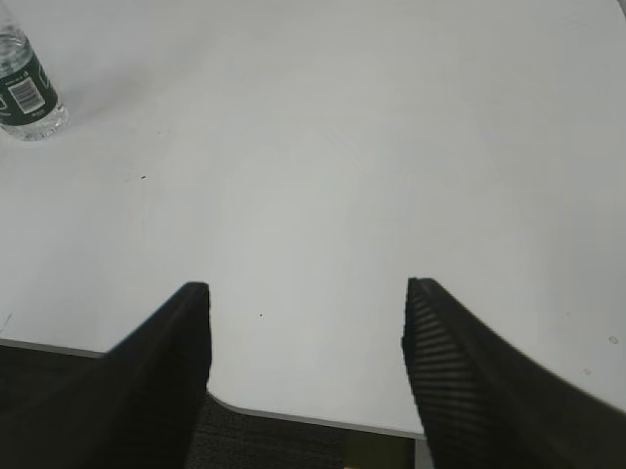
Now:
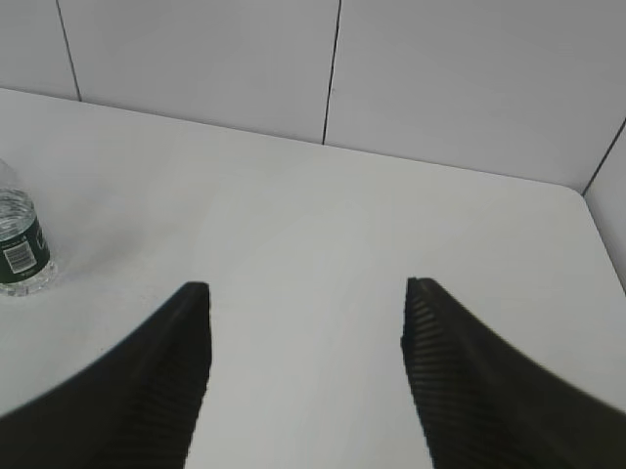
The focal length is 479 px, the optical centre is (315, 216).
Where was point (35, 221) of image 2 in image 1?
[34, 56]
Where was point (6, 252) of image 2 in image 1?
[11, 89]
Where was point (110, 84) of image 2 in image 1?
out of view
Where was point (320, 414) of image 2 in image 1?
[346, 226]
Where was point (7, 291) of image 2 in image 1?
[24, 135]
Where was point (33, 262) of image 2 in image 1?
[41, 101]
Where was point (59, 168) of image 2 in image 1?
[49, 15]
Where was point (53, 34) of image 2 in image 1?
out of view
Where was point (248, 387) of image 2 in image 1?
[275, 207]
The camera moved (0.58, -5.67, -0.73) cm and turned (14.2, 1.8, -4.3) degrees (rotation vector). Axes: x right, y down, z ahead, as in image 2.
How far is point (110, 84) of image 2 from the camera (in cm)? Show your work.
Same point in image 1: out of view, so can't triangulate
Depth by eye ≈ 73.7 cm
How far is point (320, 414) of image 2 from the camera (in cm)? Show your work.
Same point in image 1: (346, 226)
Lens distortion: small
With the camera's turn undone = (346, 226) rotated by (-14.2, -1.8, 4.3) degrees = (326, 350)
Disparity in y = 350 − 414 = -64 px
Pixels from centre = 350 − 216 = 134 px
Depth = (focal length × move down − pixels from centre × move ahead) / disparity = (479 × (-5.67) − 134 × (-0.73)) / (-64) = (-2715.93 − (-97.82)) / (-64) = -2618.11 / (-64) = 40.9 cm
